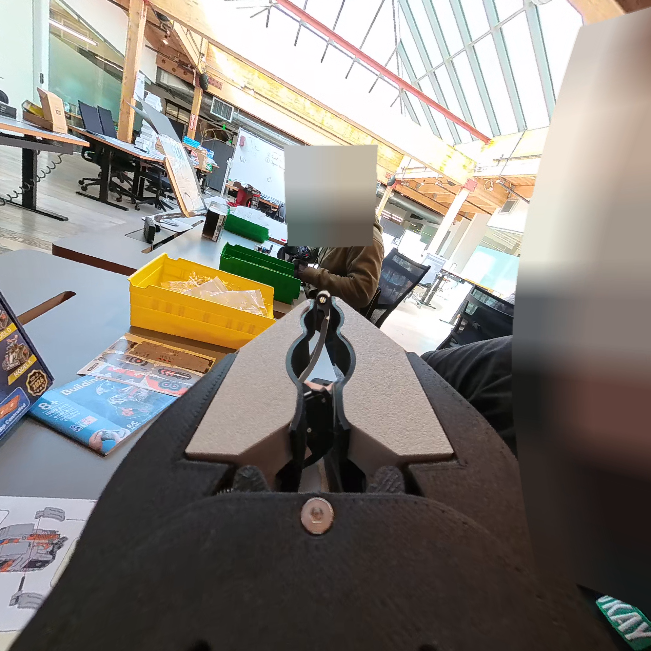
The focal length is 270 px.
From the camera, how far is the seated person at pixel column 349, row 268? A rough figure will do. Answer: approximately 1.15 metres
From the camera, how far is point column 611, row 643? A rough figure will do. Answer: approximately 0.04 metres
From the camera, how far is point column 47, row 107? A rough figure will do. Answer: approximately 2.11 metres
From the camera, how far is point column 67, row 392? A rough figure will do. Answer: approximately 0.37 metres
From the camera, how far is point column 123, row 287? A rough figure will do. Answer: approximately 0.66 metres
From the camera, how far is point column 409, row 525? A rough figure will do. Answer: approximately 0.05 metres
